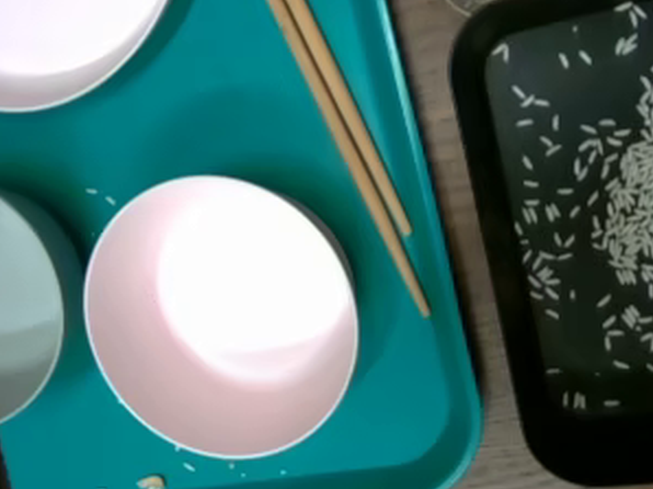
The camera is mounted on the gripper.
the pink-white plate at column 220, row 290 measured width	12.5cm
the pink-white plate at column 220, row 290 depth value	33.4cm
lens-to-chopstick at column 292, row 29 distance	30.4cm
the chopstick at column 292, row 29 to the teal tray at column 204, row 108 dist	5.5cm
